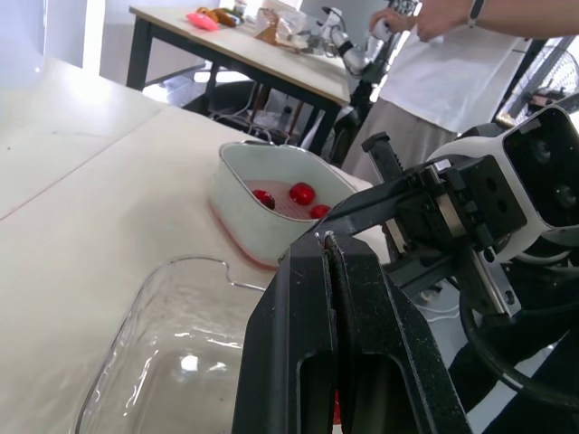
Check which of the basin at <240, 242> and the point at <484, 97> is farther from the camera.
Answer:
point at <484, 97>
